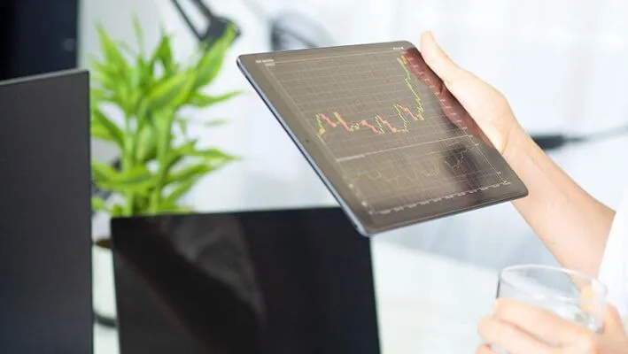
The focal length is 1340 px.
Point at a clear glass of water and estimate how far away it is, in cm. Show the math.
Location: (556, 293)
Edge pixels: (500, 276), (605, 307)
Apparent size = sqrt((605 - 500)**2 + (307 - 276)**2) = 109 px
True size ~ 8.3 cm
Depth = focal length * true size / apparent size = 1340 * 8.3 / 109 = 102.0 cm
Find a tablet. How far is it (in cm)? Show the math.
Location: (381, 134)
Edge pixels: (248, 54), (508, 200)
Apparent size = sqrt((508 - 248)**2 + (200 - 54)**2) = 298 px
True size ~ 25.2 cm
Depth = focal length * true size / apparent size = 1340 * 25.2 / 298 = 113.3 cm
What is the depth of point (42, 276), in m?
1.14
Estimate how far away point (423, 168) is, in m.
1.13
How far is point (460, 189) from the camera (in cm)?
113.4
